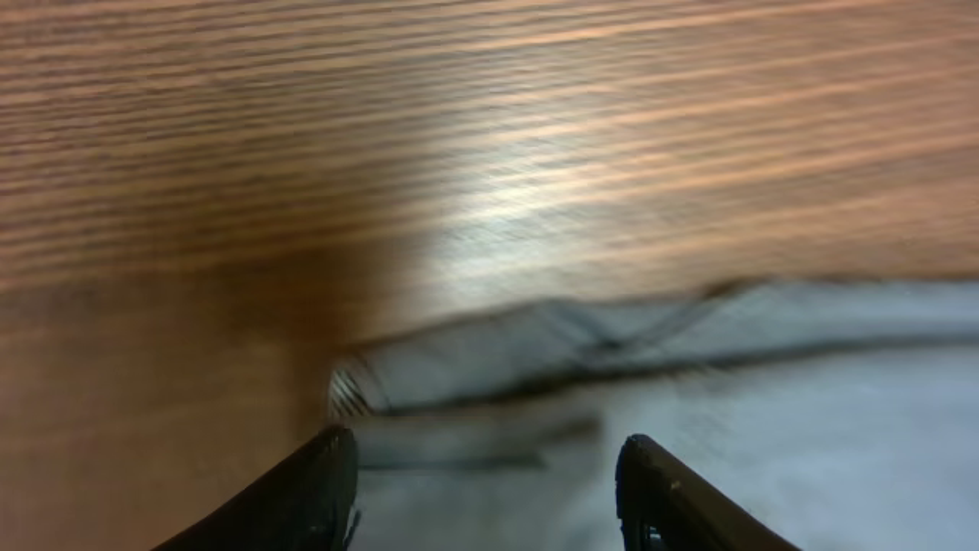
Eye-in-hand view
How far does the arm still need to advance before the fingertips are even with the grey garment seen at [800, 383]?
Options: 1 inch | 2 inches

2 inches

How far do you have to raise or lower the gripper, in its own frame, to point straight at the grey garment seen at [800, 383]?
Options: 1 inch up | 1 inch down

1 inch down

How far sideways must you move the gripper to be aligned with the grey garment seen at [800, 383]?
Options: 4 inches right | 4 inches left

4 inches right

